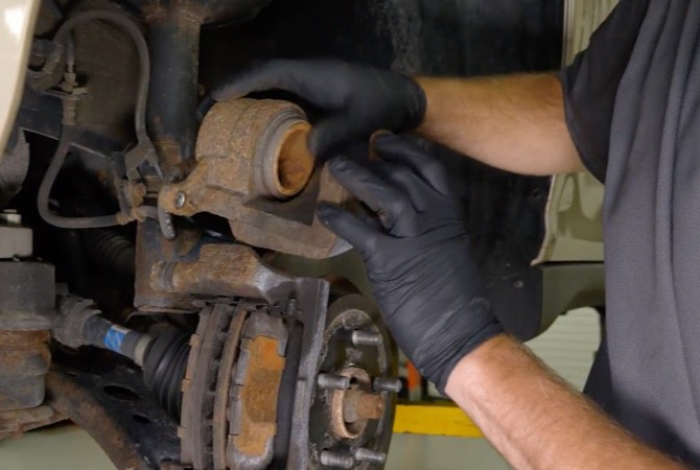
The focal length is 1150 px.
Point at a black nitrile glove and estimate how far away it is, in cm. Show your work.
Position in the image: (416, 255)
Edges: (376, 142), (456, 363)
Size in the image = sqrt((456 - 376)^2 + (363 - 142)^2) = 235 px
Actual size ≈ 18.2 cm
Distance from the camera = focal length * actual size / size in the image = 1150 * 18.2 / 235 = 89.1 cm
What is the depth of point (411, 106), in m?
1.007
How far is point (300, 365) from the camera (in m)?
0.903
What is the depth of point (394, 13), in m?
1.172
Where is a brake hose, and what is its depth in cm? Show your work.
Position in the image: (68, 130)
Edges: (68, 228), (124, 17)
Size in the image = sqrt((124 - 68)^2 + (228 - 17)^2) = 218 px
Actual size ≈ 17.5 cm
Distance from the camera = focal length * actual size / size in the image = 1150 * 17.5 / 218 = 92.3 cm
